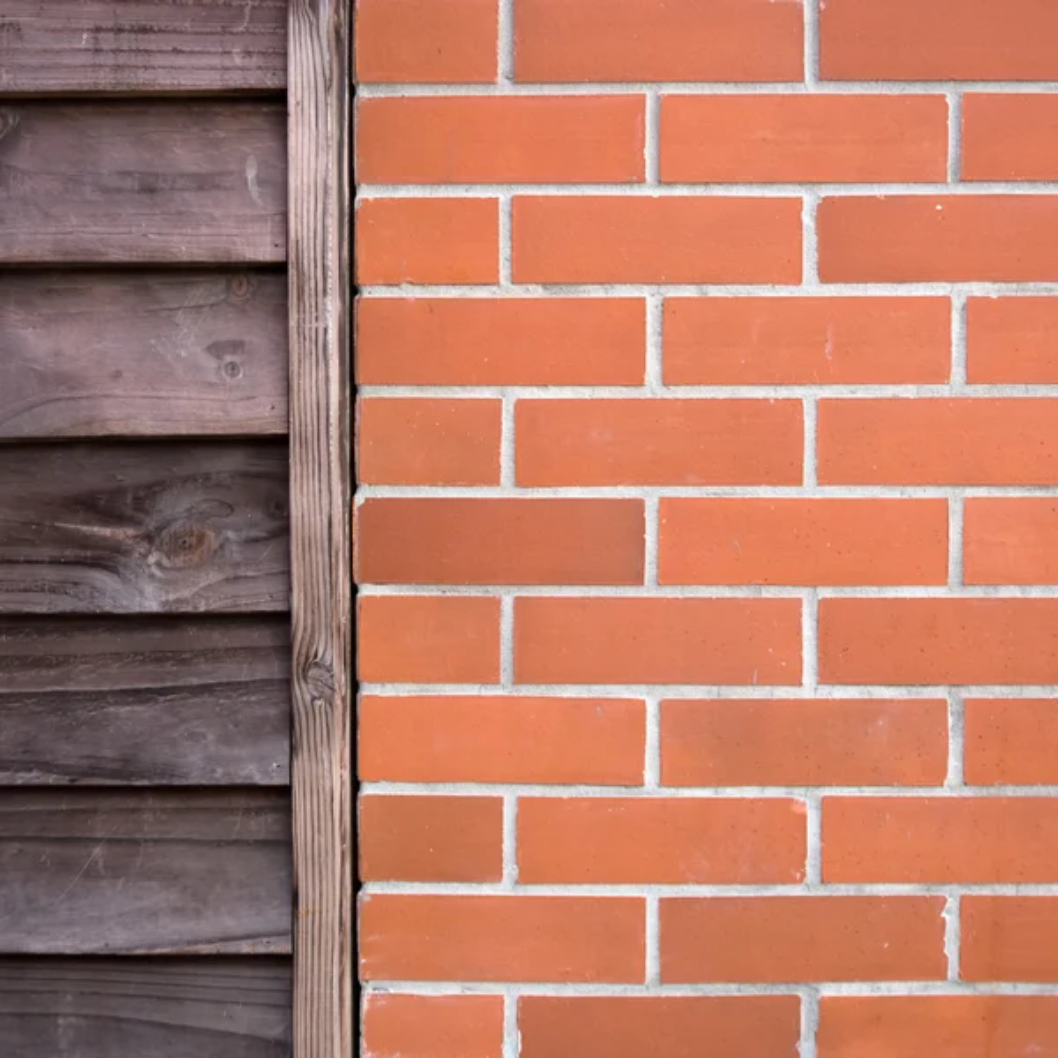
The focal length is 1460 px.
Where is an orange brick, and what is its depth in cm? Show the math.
Pixel: (660, 840)
Opposite edges: (519, 840), (804, 840)
Size in the image = 804 - 519 = 285 px
Actual size ≈ 21.5 cm
Depth = focal length * actual size / size in the image = 1460 * 21.5 / 285 = 110.1 cm
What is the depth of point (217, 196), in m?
1.109
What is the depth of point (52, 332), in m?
1.111
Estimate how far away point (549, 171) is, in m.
1.088
